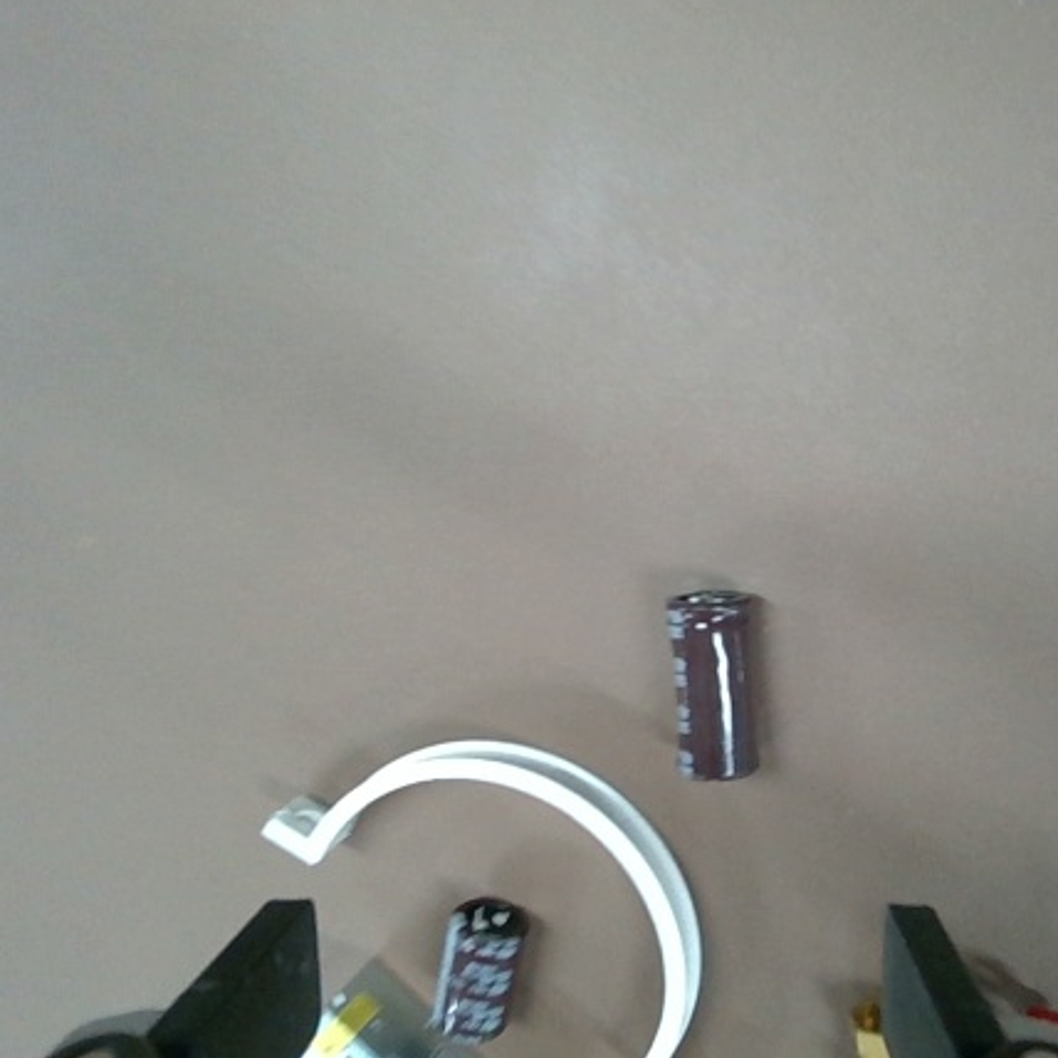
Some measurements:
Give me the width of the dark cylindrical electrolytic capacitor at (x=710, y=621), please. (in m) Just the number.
0.025
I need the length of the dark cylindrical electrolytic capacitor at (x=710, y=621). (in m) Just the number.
0.064
